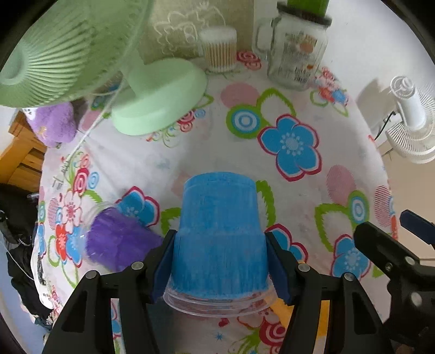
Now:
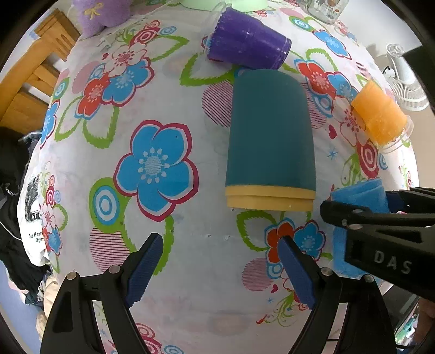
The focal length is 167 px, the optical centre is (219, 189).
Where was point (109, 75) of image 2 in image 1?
[66, 229]
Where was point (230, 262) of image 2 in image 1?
out of view
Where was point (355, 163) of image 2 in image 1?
[252, 340]
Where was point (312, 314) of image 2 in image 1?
on the gripper
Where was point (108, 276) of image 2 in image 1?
on the gripper
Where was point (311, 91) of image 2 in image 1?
hidden
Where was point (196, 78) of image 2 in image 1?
hidden
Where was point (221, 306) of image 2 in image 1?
out of view
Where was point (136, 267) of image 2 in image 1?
on the gripper
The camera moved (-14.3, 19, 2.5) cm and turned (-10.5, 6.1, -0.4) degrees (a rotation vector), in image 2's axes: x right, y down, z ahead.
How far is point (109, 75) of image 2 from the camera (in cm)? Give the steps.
In image 1: (66, 229)
Lens distortion: too large to triangulate
Depth by eye ≈ 15.1 cm
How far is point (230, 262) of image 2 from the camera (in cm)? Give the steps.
In image 1: out of view, so can't triangulate
Depth by eye ≈ 14.4 cm
